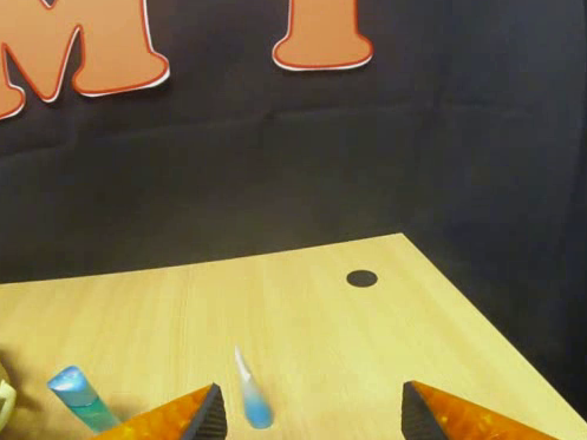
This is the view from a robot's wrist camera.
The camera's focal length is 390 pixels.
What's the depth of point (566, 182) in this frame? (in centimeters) 53.9 cm
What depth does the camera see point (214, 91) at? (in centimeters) 56.3 cm
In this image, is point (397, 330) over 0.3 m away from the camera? yes
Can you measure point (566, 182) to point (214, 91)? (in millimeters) 622 mm
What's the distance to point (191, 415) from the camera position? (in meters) 0.118 m
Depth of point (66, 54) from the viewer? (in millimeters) 466 mm
